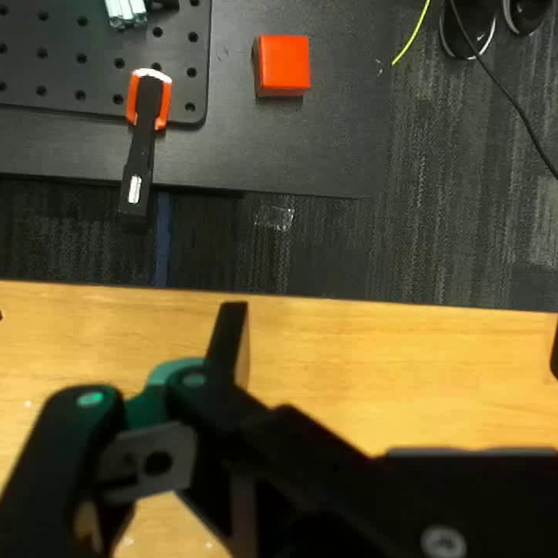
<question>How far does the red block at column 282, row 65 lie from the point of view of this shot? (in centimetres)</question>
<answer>About 42.7 centimetres.</answer>
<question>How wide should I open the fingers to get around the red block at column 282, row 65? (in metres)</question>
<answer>About 0.043 metres.</answer>
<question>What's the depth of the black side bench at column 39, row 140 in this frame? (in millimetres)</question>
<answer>About 410 millimetres.</answer>
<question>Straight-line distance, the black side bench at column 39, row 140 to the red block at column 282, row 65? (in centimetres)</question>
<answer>About 18.6 centimetres.</answer>
